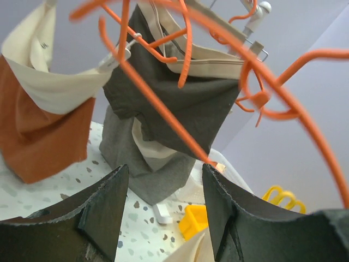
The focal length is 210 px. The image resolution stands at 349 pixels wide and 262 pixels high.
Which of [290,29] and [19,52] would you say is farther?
[290,29]

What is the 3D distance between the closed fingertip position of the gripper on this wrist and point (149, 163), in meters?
0.40

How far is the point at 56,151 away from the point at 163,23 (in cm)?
31.4

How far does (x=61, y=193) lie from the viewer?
427 millimetres

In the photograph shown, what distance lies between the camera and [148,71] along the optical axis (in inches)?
16.90

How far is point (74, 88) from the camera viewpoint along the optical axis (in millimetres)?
298

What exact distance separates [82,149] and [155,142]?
0.592ft

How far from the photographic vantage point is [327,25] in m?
0.89

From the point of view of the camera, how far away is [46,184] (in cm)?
42.3

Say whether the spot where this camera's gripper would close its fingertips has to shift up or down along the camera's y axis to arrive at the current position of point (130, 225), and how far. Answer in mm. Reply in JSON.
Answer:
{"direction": "down", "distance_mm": 181}

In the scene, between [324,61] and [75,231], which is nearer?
[75,231]

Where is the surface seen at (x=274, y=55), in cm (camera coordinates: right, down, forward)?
(41.1, -32.5, 89.3)

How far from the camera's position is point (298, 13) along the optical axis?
805mm

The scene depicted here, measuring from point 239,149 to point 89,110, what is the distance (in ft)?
2.76

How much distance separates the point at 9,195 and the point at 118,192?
36.3 cm

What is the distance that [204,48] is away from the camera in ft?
1.31

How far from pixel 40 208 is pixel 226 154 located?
86.9 cm

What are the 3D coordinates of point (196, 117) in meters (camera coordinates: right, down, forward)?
(0.039, -0.033, 0.445)

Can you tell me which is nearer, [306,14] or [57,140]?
[57,140]

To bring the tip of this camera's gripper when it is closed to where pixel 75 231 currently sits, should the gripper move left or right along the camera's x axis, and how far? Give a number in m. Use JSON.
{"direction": "left", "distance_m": 0.024}

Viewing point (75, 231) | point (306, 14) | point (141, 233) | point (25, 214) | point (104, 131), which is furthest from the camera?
point (306, 14)

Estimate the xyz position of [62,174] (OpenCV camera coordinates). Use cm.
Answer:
(-25.5, 9.3, 46.3)

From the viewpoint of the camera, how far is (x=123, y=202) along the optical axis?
5.11 inches

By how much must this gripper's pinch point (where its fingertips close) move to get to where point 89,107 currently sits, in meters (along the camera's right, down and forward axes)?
(-0.132, -0.064, 0.186)

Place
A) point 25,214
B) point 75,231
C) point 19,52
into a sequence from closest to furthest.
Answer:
point 75,231
point 19,52
point 25,214

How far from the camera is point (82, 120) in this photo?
34.1 centimetres

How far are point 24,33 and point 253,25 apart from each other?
43.4cm
